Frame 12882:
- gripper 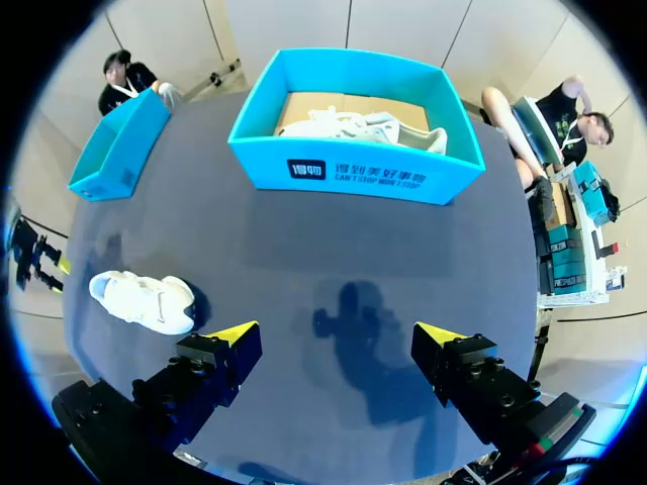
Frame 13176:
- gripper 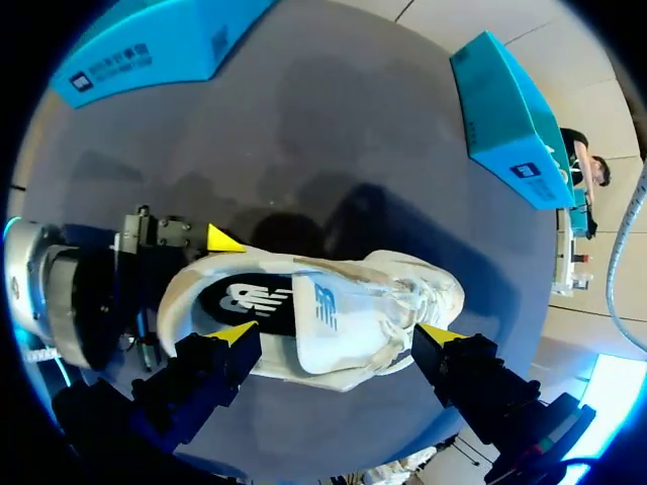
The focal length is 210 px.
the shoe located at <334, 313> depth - 5 inches
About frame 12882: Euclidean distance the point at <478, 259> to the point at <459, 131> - 10 inches
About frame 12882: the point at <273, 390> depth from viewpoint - 12 inches
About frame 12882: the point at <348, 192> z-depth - 14 inches
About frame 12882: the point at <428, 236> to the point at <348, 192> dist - 7 inches
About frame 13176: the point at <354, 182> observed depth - 9 inches
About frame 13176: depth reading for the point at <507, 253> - 13 inches
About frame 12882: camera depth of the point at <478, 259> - 14 inches
